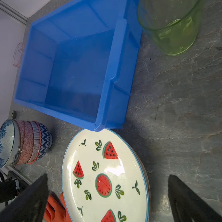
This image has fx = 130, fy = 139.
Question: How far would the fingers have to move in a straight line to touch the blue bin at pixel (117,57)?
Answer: About 15.6 cm from the blue bin at pixel (117,57).

